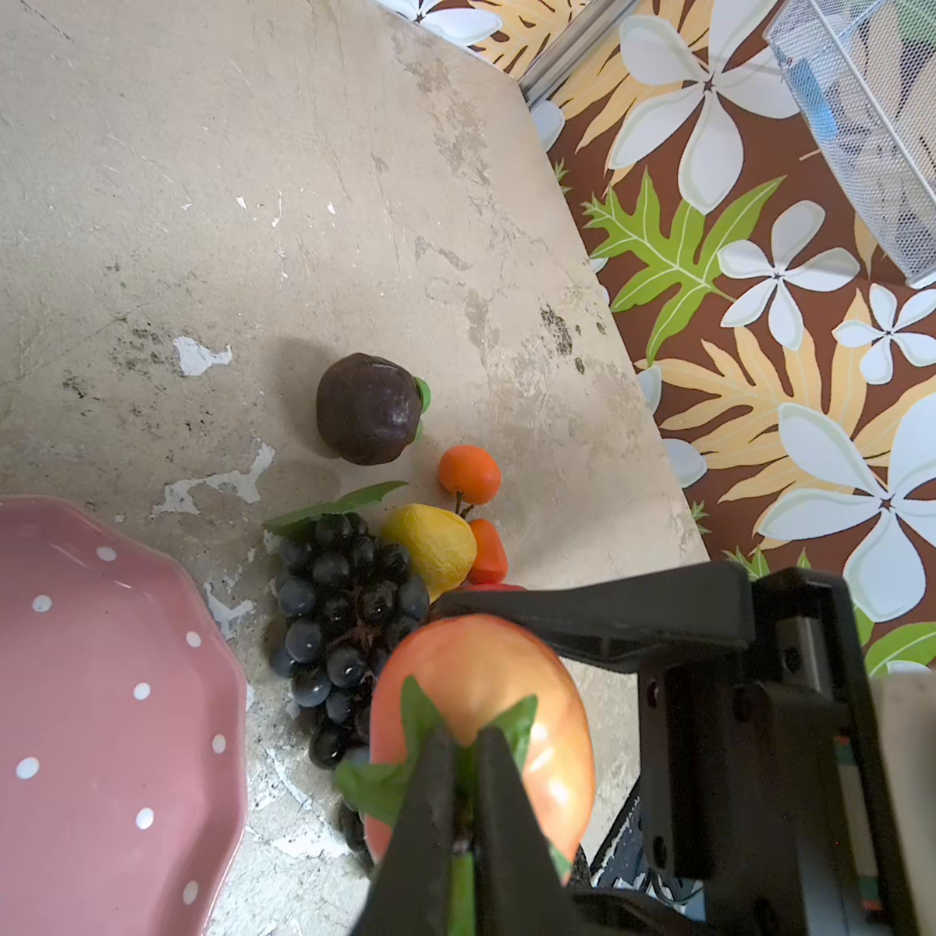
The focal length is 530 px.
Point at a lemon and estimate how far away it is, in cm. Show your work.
Position in the image: (437, 537)
Edges: (412, 559), (464, 520)
Size in pixels = √((464 − 412)² + (559 − 520)²) = 65 px
Actual size ≈ 3.9 cm
Distance = focal length × actual size ÷ size in pixels = 530 × 3.9 ÷ 65 = 31.8 cm
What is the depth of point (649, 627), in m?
0.130
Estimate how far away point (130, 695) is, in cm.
20.8
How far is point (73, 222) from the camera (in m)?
0.255
